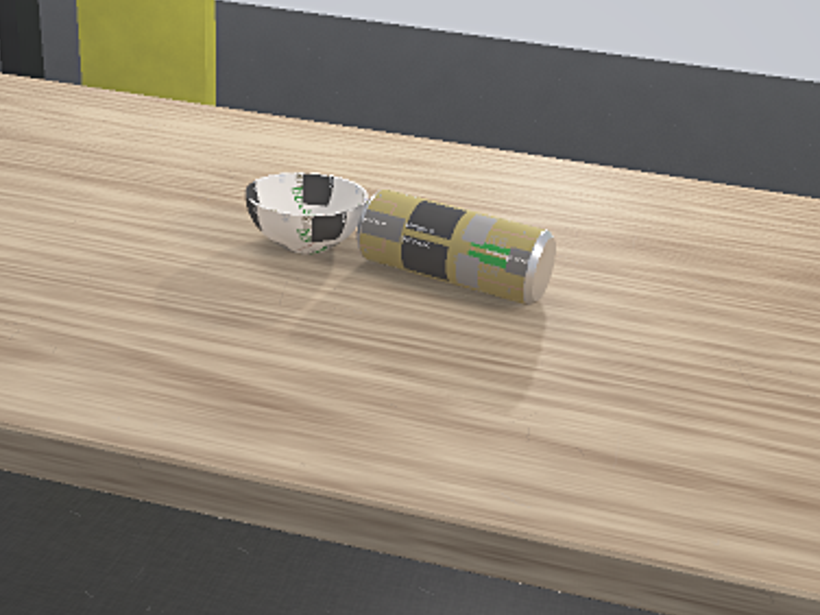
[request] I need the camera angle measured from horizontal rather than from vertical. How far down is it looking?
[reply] 27°
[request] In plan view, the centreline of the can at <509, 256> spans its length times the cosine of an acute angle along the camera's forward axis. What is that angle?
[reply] 65°
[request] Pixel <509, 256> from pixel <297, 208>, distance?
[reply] 19.6 cm
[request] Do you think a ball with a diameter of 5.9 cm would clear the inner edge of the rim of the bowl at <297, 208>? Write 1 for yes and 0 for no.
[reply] 1
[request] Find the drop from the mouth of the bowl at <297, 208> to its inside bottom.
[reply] 3.7 cm
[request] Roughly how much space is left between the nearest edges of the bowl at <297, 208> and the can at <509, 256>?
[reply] 0.7 cm
